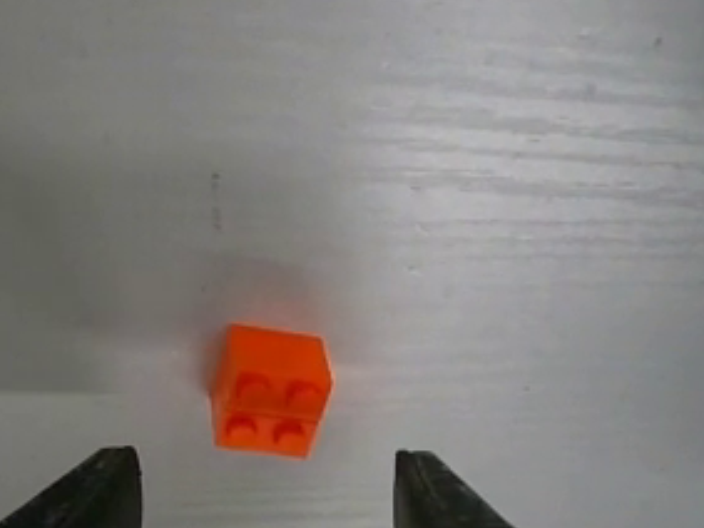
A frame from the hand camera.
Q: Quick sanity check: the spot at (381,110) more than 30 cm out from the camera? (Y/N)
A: N
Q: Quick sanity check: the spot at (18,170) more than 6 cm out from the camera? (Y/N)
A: Y
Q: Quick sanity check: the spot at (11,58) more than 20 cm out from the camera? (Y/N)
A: N
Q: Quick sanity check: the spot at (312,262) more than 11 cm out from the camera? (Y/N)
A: Y
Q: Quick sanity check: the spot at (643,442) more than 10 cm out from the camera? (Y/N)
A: Y
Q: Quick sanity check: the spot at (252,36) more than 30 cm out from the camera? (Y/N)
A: N
